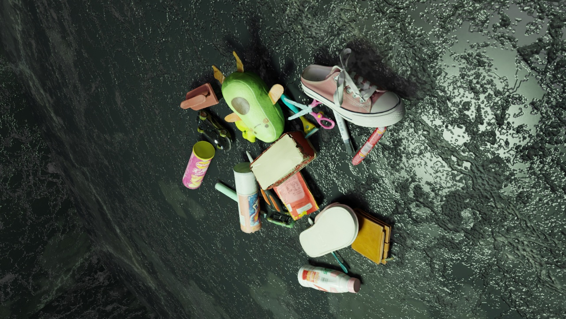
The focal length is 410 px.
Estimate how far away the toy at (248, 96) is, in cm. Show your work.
Opposite edges: (213, 73), (284, 124)
Actual size across the line of sight ≈ 21.2 cm
Apparent size = √((284 − 213)² + (124 − 73)²) = 87 px
Distance from the camera = focal length × actual size / apparent size = 410 × 21.2 / 87 = 99.9 cm
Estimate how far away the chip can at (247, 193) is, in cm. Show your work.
Opposite edges: (244, 162), (253, 232)
Actual size across the line of sight ≈ 21.9 cm
Apparent size = √((253 − 244)² + (232 − 162)²) = 71 px
Distance from the camera = focal length × actual size / apparent size = 410 × 21.9 / 71 = 126.5 cm
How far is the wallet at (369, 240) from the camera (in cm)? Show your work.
Opposite edges: (355, 209), (392, 259)
Actual size across the line of sight ≈ 15.7 cm
Apparent size = √((392 − 355)² + (259 − 209)²) = 62 px
Distance from the camera = focal length × actual size / apparent size = 410 × 15.7 / 62 = 103.8 cm
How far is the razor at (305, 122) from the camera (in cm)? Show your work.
Opposite edges: (284, 93), (311, 135)
Actual size across the line of sight ≈ 12.0 cm
Apparent size = √((311 − 284)² + (135 − 93)²) = 50 px
Distance from the camera = focal length × actual size / apparent size = 410 × 12.0 / 50 = 98.4 cm
